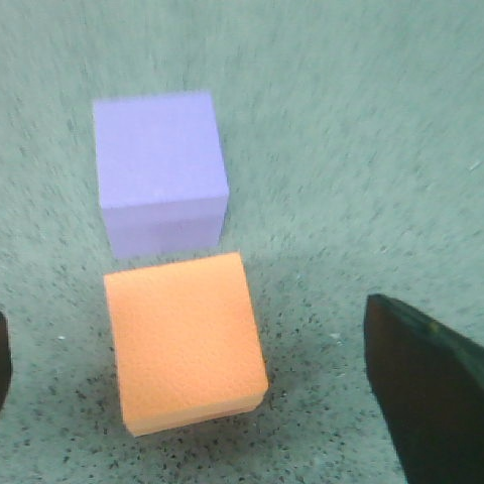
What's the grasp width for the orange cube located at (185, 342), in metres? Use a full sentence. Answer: Width-wise, the orange cube located at (185, 342) comes in at 0.053 metres.
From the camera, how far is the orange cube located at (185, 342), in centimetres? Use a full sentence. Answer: The orange cube located at (185, 342) has a depth from the camera of 18.3 centimetres.
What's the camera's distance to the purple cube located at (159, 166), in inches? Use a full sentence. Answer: The camera sees the purple cube located at (159, 166) at a depth of 8.5 inches.
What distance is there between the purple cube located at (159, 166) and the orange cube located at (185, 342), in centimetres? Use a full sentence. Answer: The orange cube located at (185, 342) lies at a distance from the purple cube located at (159, 166) of about 7.7 centimetres.
